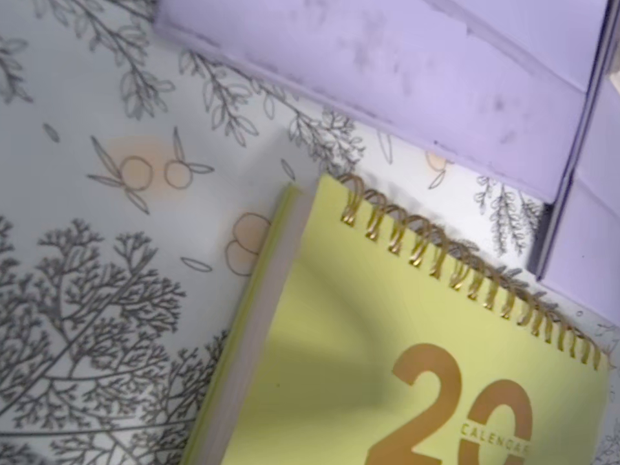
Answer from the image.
Depth-wise, point (494, 276) or point (434, 2): which comes first? Tell me briefly.
Point (434, 2) sits closer.
Distance of point (236, 203) from the lens? A rough figure will do. Tell me briefly.
About 106 millimetres from the camera.
Between point (174, 158) and point (434, 2), how far is it? A rough figure will do. Tell me briefly.
85 millimetres or so.
